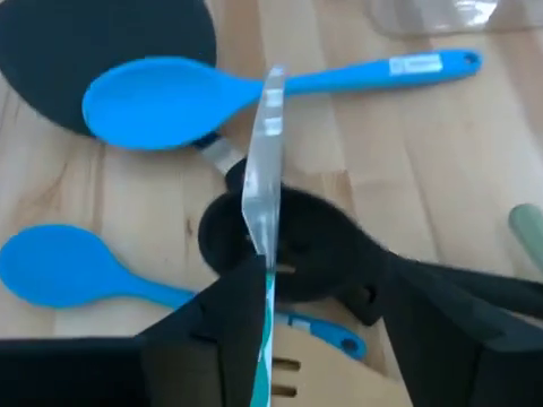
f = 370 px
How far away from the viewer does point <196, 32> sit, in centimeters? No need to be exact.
25cm
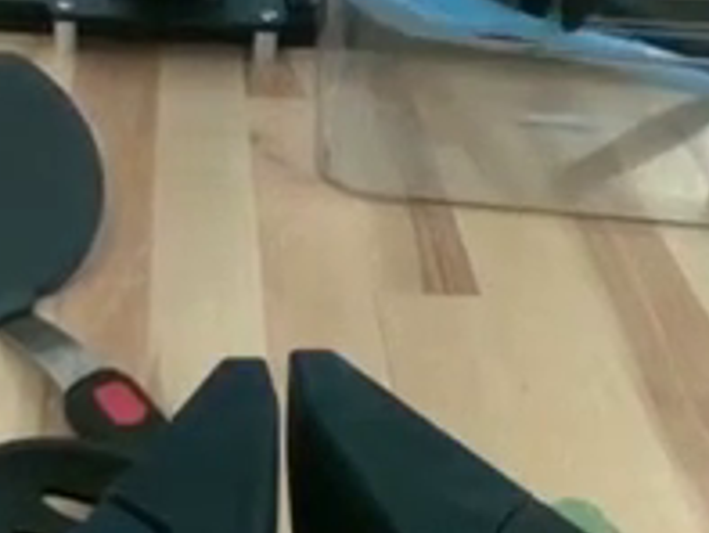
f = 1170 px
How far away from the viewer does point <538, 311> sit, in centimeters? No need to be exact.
48cm
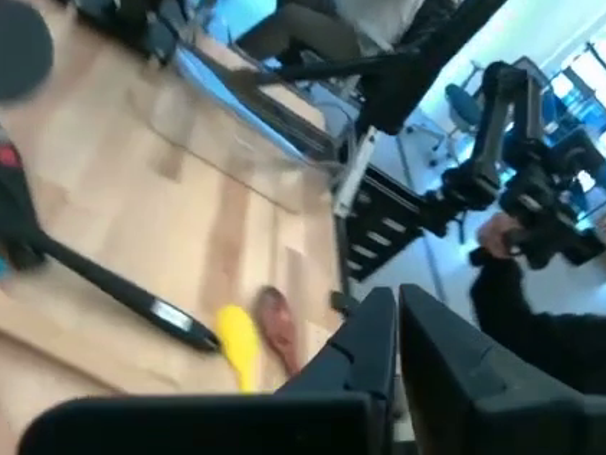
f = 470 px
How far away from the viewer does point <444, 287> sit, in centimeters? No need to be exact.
268cm
